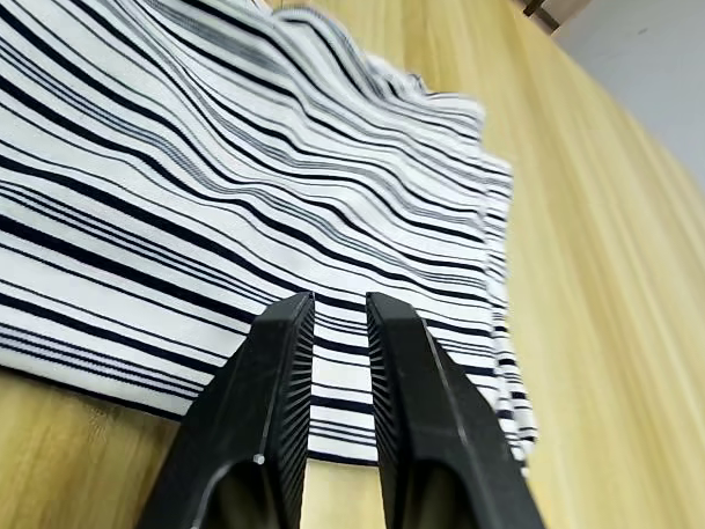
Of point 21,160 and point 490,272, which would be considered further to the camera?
point 490,272

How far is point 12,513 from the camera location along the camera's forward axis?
0.080 metres

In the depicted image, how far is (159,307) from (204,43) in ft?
0.437

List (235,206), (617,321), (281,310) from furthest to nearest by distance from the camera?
(617,321) → (235,206) → (281,310)

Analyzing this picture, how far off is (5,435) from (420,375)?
10.9cm

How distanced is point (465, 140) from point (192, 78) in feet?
0.621

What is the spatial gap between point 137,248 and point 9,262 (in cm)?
3.3

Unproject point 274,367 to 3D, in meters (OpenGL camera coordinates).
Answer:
(-0.015, -0.019, -0.065)

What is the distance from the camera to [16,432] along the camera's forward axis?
0.291 ft

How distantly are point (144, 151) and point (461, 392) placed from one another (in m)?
0.136

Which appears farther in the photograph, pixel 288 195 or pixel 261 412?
pixel 288 195

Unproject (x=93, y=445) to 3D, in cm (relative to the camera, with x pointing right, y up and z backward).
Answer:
(-7.4, -5.1, -9.6)

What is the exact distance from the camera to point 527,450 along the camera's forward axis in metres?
0.163

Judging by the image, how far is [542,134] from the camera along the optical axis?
0.389 m

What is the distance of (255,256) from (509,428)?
14.1 centimetres

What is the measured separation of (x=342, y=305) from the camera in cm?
15.0

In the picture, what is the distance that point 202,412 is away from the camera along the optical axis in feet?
0.192

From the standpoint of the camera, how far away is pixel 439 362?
6.6cm

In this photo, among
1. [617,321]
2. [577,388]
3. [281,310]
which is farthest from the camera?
[617,321]

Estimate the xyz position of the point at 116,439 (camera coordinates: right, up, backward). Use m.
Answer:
(-0.069, -0.051, -0.099)

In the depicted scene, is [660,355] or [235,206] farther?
[660,355]

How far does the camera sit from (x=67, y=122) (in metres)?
0.123

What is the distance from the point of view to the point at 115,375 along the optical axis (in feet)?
0.335
